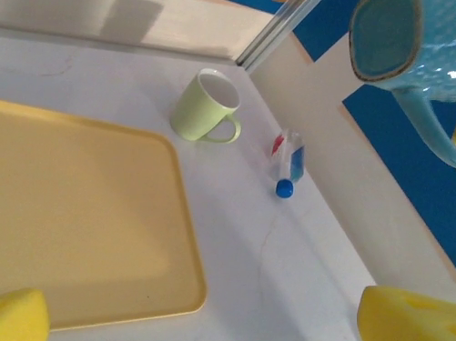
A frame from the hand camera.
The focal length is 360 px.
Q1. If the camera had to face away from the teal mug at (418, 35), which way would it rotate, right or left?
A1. Left

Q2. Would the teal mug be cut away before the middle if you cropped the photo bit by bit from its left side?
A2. No

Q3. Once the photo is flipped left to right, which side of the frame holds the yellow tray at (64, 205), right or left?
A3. Right

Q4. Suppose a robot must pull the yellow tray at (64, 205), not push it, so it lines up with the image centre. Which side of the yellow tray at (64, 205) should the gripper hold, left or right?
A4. Right

